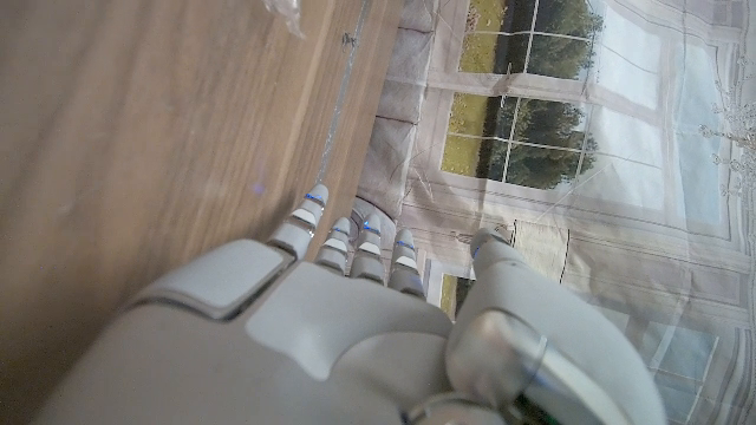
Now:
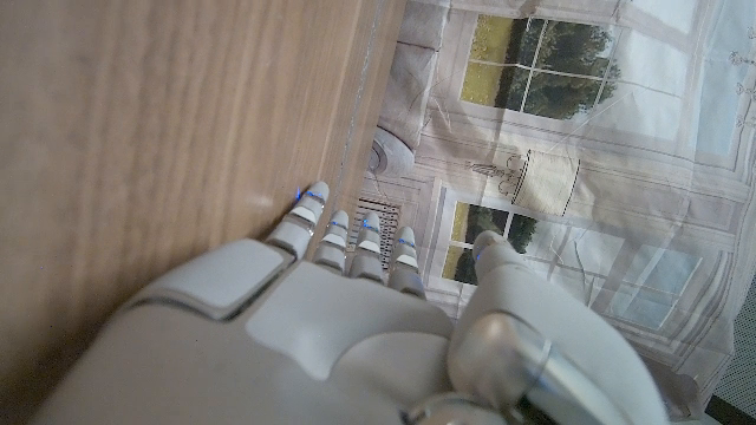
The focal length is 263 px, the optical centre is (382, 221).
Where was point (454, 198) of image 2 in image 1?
[440, 271]
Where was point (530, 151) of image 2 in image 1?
[517, 221]
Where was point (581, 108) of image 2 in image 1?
[564, 178]
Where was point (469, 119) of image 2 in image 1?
[450, 189]
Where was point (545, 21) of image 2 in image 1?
[518, 99]
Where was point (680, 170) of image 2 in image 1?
[675, 240]
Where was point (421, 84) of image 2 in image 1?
[400, 155]
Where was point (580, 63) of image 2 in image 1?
[557, 136]
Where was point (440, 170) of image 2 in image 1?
[423, 241]
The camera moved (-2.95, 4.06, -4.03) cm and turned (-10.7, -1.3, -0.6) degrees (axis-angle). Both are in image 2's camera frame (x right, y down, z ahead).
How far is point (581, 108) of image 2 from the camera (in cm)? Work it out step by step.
Match in image 1: (564, 178)
Lens distortion: small, but non-square pixels can throw off triangulation
Depth by eye ≈ 51.3 cm
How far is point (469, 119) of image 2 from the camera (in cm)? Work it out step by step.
Match in image 1: (450, 189)
Lens distortion: small, but non-square pixels can throw off triangulation
Depth by eye ≈ 54.4 cm
